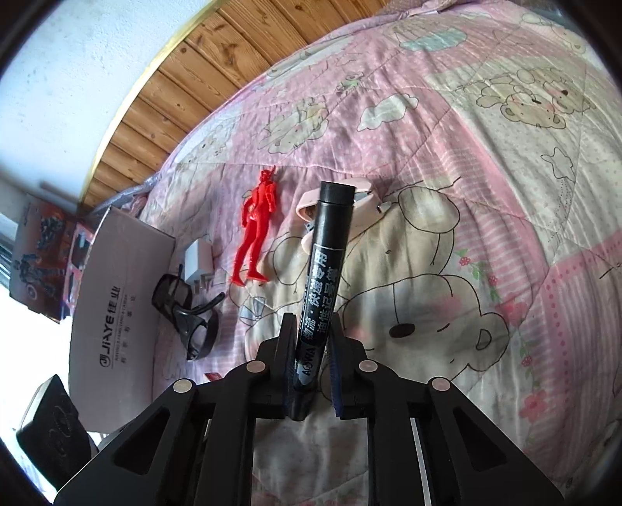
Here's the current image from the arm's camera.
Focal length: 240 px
Prompt: Is the stapler nearer the camera than the marker, or is it the reverse?
Response: The marker, by the look of it.

Prompt: Quick check: the marker wider than 1 in? Reply YES or NO.
Response: NO.

Prompt: Not the pixel distance, the real one: how far is the marker at pixel x=324, y=268 from the stapler at pixel x=365, y=217 (inches)? A rough figure will do.
Response: It comes to 3 in.

